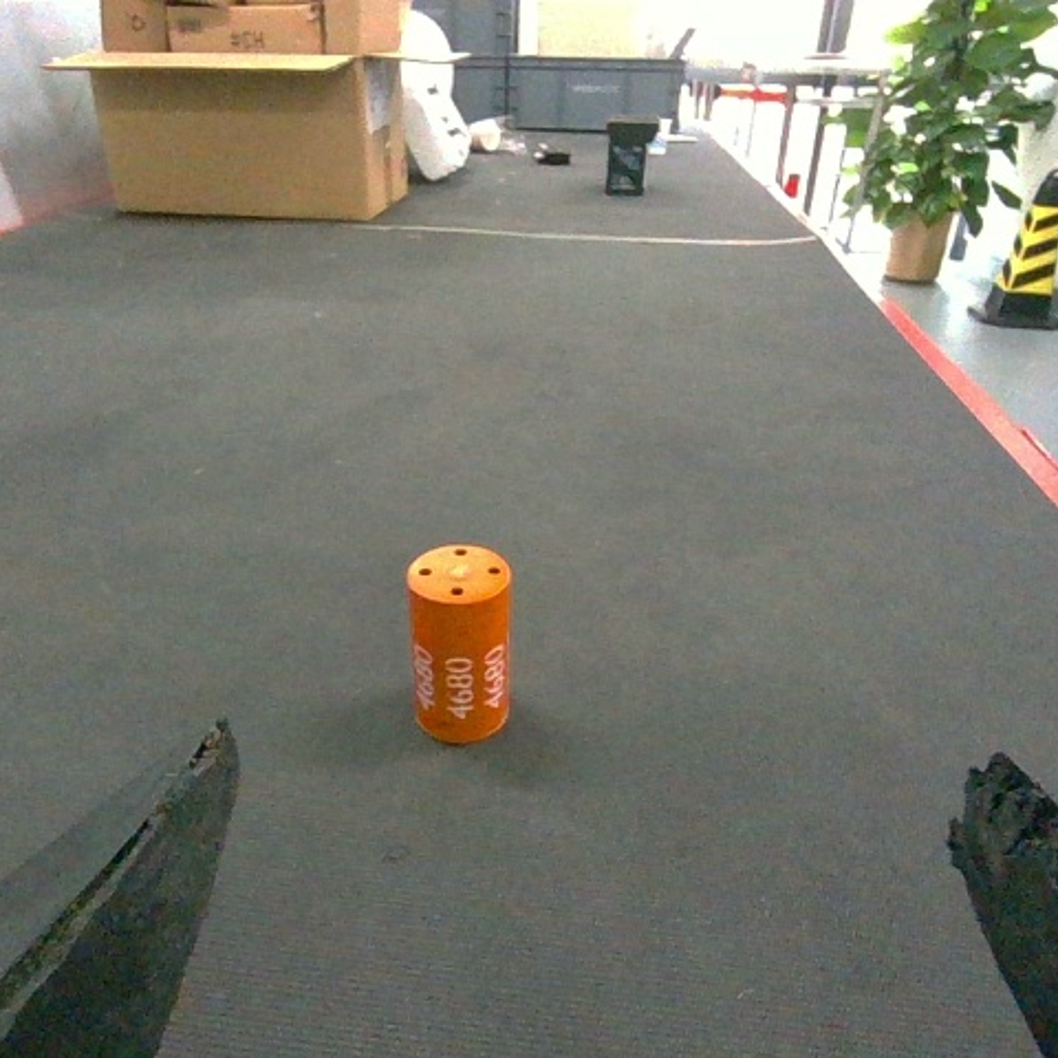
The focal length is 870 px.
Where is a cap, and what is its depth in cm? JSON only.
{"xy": [461, 644], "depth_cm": 37.4}
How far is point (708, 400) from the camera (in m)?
0.79
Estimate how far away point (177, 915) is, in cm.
8.6
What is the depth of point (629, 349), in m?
0.91
